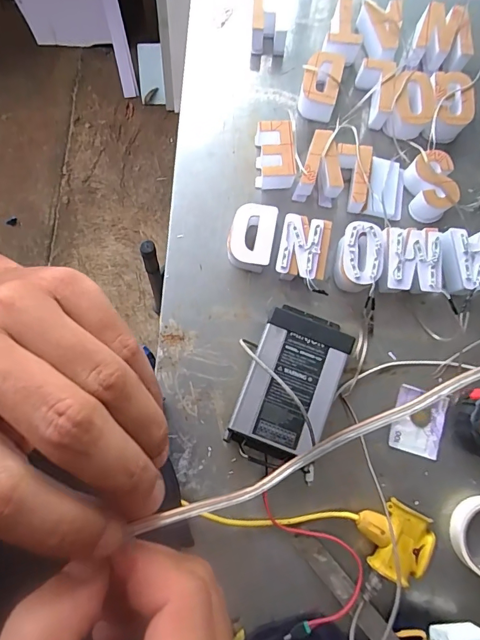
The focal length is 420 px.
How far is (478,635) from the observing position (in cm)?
51.0

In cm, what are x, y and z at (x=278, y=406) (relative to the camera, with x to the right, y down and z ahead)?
(4.7, 10.4, 52.4)

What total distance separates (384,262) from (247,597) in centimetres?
45.5

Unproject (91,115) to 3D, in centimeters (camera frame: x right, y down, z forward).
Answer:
(-53.1, -73.3, 145.5)

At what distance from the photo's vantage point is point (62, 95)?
4.908 ft

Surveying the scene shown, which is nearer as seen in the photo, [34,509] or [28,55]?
[34,509]

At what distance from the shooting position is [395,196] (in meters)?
0.598

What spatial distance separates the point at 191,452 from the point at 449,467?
0.340m

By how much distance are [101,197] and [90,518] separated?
1.429 metres

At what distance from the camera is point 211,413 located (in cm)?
57.1

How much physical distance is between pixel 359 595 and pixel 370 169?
0.548 m

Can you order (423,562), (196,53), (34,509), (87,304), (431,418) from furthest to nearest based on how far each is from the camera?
(196,53) → (431,418) → (423,562) → (87,304) → (34,509)

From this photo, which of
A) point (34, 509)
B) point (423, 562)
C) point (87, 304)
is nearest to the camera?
point (34, 509)

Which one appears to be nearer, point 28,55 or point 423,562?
point 423,562

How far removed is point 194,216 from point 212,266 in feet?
0.272

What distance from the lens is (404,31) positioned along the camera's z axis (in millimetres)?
684

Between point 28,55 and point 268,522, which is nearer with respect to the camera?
point 268,522

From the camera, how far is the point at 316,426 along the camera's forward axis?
1.693 feet

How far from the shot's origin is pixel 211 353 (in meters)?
0.579

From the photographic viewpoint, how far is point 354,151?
0.581 meters

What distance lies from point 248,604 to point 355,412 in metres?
0.268

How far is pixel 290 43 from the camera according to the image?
2.249 feet

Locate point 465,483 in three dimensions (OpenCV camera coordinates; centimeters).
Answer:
(29.5, 21.3, 57.4)
